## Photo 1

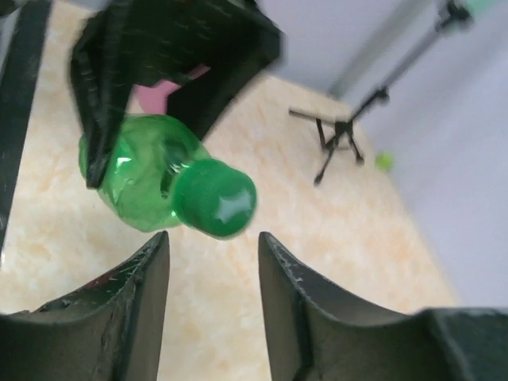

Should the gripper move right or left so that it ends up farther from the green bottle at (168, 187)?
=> Right.
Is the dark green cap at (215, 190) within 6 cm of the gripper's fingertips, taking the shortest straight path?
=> Yep.
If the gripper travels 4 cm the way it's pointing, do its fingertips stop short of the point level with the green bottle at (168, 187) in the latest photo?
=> Nope.
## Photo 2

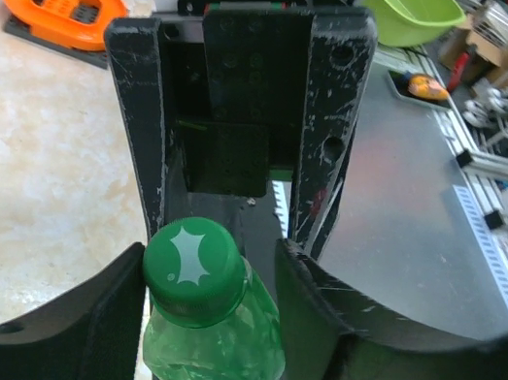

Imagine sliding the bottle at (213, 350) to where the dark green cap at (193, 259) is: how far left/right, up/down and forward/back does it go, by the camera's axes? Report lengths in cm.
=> Left: 0.6 cm, then up: 3.5 cm, then back: 1.9 cm.
